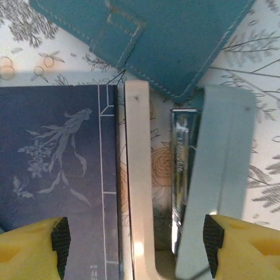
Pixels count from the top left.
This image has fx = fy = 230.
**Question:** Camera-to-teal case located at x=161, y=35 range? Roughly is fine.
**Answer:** 13 cm.

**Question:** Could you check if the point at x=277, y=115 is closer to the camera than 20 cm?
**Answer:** Yes.

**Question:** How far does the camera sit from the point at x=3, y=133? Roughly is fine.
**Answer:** 14 cm.

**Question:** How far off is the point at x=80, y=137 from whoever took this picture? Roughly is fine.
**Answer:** 14 cm.

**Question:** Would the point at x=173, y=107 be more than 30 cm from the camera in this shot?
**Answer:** No.

